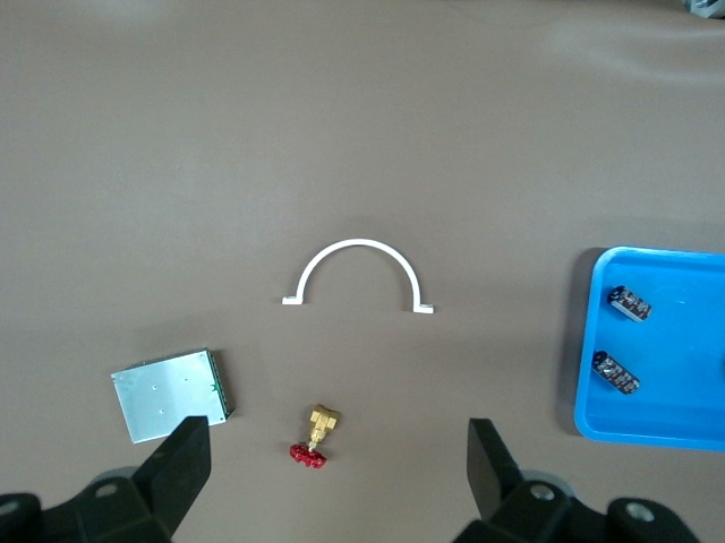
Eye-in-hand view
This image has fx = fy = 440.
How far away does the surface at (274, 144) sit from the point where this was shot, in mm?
~582 mm

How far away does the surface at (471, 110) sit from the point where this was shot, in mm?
~581 mm

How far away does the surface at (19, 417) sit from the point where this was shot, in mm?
~607 mm

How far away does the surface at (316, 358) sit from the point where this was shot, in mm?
~605 mm

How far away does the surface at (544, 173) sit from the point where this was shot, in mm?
~588 mm

